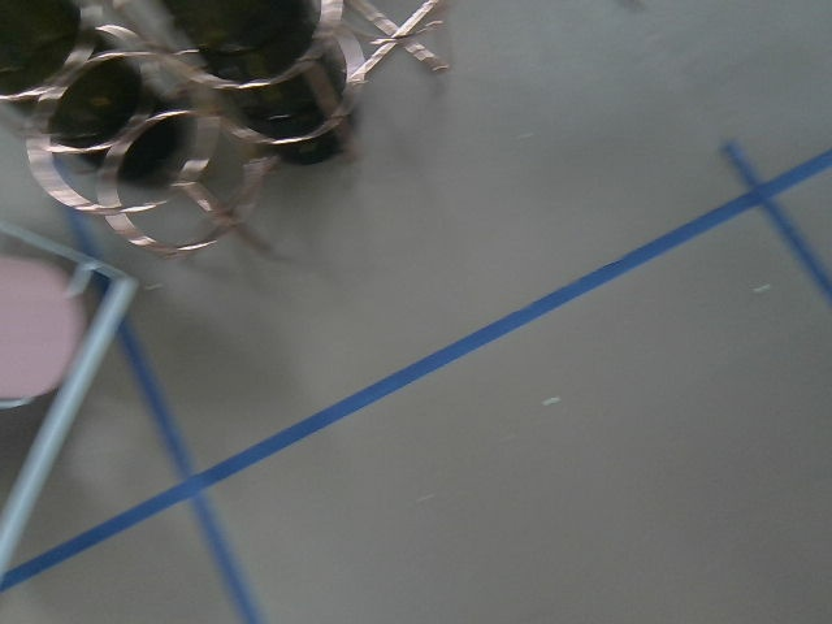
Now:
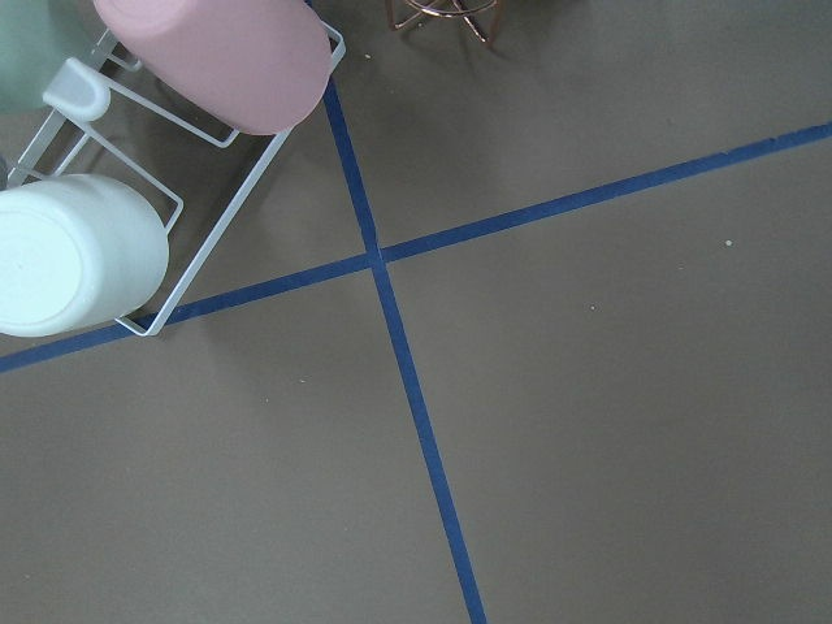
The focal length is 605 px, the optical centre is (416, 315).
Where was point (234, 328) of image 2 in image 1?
[58, 588]
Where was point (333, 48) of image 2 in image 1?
[124, 287]
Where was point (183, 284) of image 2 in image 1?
[5, 550]
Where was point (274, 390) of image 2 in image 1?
out of view
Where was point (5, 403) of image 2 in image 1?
out of view
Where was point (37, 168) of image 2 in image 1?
out of view
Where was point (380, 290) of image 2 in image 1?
[200, 519]
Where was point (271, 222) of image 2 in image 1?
[83, 470]
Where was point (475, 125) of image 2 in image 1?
[271, 332]
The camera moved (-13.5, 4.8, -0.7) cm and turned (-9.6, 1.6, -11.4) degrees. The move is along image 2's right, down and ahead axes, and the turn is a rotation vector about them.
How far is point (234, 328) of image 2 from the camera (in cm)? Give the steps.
Same point in image 1: (58, 588)
Lens distortion: small
With the camera's turn undone = (58, 588) rotated by (9.6, -1.6, 11.4) degrees = (17, 404)
Shift in x = 17 - 234 = -217 px
Pixels from centre = 17 - 416 = -399 px
Depth = (focal length * move right - pixels from centre * move ahead) / shift = (605 * (-13.5) - (-399) * (-0.7)) / (-217) = (-8167.5 - 279.3) / (-217) = -8446.8 / (-217) = 38.9 cm
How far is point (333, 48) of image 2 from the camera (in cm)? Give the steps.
Same point in image 1: (124, 287)
Lens distortion: small
With the camera's turn undone = (124, 287) rotated by (9.6, -1.6, 11.4) degrees = (116, 121)
Shift in x = 116 - 333 = -217 px
Pixels from centre = 116 - 416 = -300 px
Depth = (focal length * move right - pixels from centre * move ahead) / shift = (605 * (-13.5) - (-300) * (-0.7)) / (-217) = (-8167.5 - 210) / (-217) = -8377.5 / (-217) = 38.6 cm
